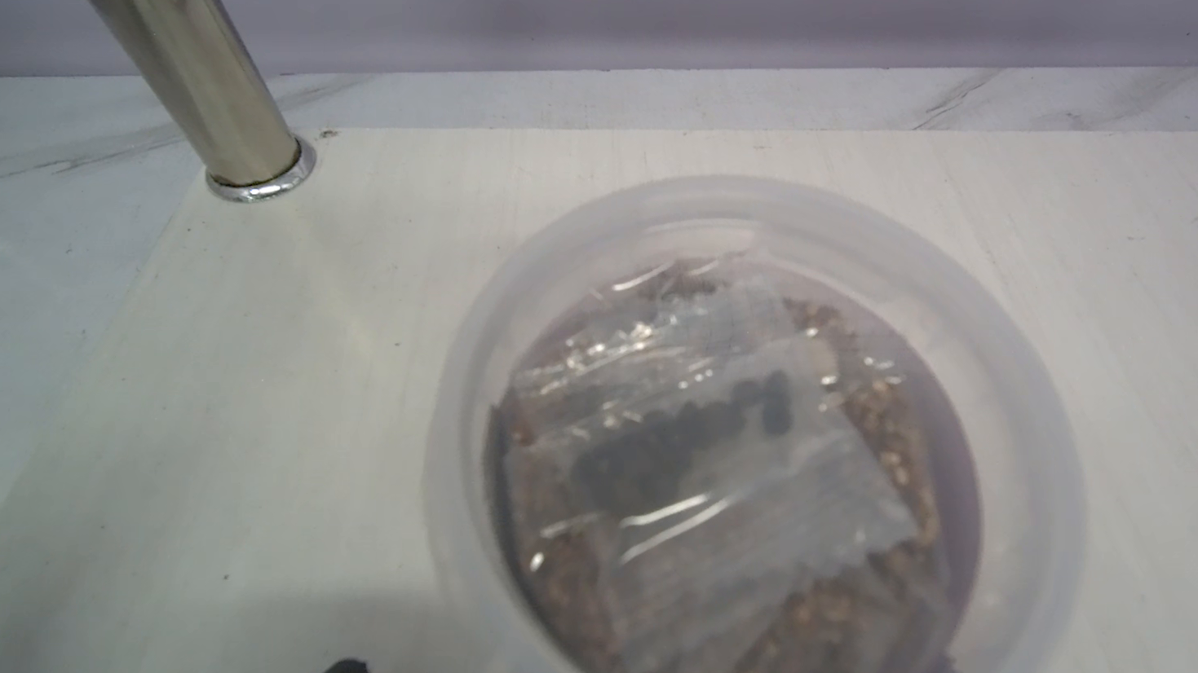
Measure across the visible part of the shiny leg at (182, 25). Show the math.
True size ≈ 2.6 cm
Edges: (132, 60), (220, 0)
Apparent size = √((220 - 132)² + (60 - 0)²) = 107 px
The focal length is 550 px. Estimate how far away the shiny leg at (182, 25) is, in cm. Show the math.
Depth = focal length · true size / apparent size = 550 · 2.6 / 107 = 13.4 cm
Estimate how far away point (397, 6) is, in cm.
32.9
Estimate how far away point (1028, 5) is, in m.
0.36
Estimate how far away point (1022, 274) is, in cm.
16.2
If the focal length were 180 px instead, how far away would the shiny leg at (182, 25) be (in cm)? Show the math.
Depth = focal length · true size / apparent size = 180 · 2.6 / 107 = 4.4 cm
